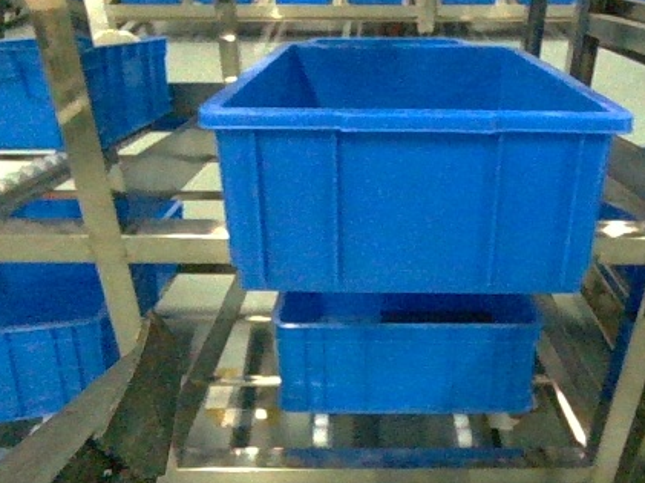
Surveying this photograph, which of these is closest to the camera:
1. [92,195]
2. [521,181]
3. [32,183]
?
[521,181]

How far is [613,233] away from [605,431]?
1.144 ft

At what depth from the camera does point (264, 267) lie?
1.856 ft

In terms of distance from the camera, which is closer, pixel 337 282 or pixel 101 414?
pixel 101 414

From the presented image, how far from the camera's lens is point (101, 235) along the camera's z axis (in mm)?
733

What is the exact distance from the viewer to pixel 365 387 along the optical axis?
1021 millimetres

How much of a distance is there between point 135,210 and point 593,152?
0.550 metres

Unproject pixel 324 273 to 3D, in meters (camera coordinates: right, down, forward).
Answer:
(0.003, 0.029, 0.566)

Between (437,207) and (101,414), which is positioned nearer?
(101,414)

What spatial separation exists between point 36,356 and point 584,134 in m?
0.883

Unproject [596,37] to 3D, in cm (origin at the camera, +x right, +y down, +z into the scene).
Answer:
(53.9, -40.2, 115.1)

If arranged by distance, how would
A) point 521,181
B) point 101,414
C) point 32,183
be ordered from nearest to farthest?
point 101,414, point 521,181, point 32,183

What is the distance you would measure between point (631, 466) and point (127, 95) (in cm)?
108.6

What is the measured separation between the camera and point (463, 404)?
102.0 cm

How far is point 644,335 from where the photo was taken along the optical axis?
773 millimetres

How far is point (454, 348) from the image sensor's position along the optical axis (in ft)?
3.206

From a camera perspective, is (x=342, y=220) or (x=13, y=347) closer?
(x=342, y=220)

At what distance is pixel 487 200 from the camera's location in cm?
52.2

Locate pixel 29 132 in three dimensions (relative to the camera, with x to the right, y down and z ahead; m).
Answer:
(-0.471, -0.178, 1.049)

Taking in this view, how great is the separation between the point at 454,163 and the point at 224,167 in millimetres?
194

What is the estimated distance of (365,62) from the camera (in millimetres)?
931

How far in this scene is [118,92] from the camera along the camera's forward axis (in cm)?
112.0

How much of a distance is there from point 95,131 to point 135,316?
9.82 inches
